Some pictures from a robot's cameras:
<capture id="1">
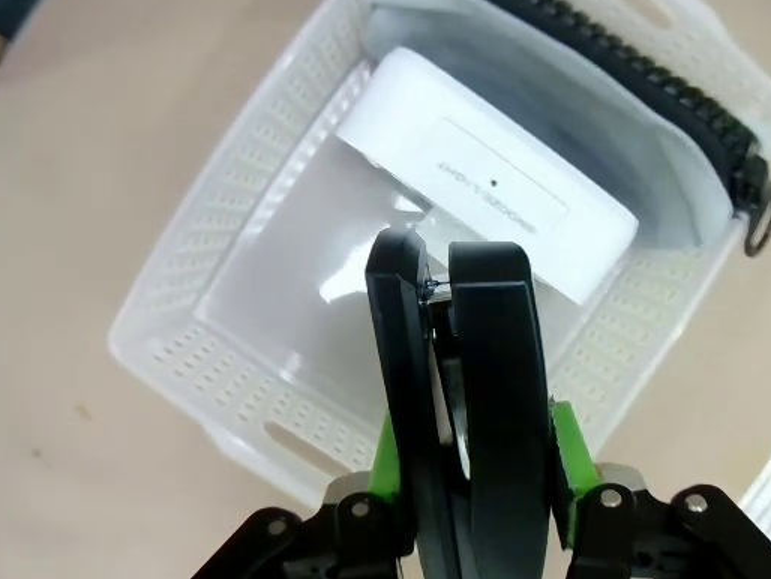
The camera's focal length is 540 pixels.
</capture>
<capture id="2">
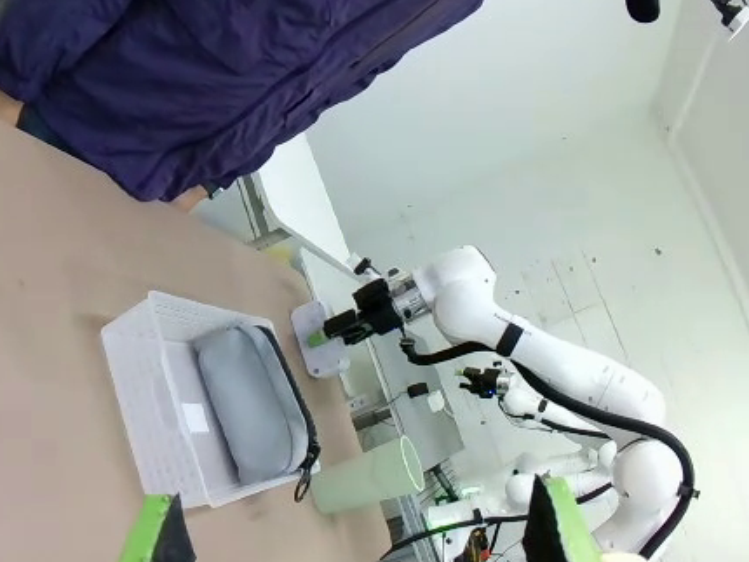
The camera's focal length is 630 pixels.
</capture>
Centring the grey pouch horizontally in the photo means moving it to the right.
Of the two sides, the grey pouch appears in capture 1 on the right.
